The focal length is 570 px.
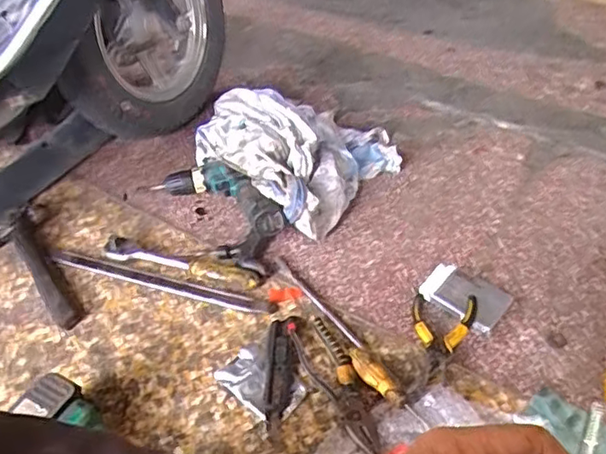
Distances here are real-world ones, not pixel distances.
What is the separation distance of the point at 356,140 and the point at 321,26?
516 millimetres

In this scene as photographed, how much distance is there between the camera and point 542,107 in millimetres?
1147

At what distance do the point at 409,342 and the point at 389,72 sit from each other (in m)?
0.71

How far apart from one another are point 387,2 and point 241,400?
1.23m

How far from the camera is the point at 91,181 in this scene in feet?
3.32

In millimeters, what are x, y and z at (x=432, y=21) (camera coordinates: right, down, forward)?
(329, -522, 1453)

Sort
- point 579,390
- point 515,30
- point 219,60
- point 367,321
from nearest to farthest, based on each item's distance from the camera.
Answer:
point 579,390 → point 367,321 → point 219,60 → point 515,30

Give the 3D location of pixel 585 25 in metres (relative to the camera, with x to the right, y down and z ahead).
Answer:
(0.706, -0.506, 1.431)

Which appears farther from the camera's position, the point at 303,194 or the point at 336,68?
the point at 336,68

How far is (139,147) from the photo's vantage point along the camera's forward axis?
3.562 ft

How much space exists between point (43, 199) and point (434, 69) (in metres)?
0.84

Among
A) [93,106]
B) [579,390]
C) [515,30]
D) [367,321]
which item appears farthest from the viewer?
[515,30]

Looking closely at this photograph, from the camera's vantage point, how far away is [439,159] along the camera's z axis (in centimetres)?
104.7

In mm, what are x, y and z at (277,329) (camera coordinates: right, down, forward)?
(-34, 138, 765)

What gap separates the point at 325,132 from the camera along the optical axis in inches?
40.31

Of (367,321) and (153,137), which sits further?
(153,137)

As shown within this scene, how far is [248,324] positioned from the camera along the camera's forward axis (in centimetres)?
78.6

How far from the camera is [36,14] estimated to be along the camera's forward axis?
27.79 inches

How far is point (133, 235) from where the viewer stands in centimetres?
92.6

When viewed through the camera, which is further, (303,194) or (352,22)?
(352,22)

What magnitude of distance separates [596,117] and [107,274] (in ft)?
3.06

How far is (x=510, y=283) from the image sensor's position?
81.9 centimetres

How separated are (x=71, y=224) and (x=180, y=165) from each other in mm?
225
